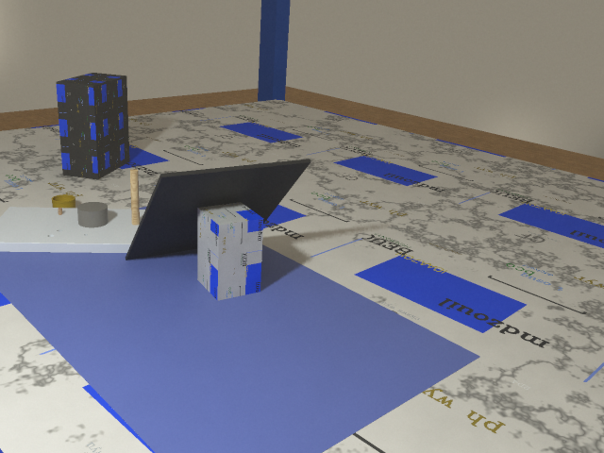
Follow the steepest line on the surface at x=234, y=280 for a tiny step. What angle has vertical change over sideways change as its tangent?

90°

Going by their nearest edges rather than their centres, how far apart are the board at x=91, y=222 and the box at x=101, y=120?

159 millimetres

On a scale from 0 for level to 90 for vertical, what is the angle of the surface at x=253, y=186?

47°

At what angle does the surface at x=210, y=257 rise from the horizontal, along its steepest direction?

90°

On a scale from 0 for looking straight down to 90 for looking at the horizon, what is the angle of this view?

69°

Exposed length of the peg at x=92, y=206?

21 millimetres

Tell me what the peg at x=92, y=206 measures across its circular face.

36 millimetres

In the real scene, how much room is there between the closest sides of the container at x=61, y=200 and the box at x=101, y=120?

117 millimetres

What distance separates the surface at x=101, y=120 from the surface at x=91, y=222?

256 millimetres

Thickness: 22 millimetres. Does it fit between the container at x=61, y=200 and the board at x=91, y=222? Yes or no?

No

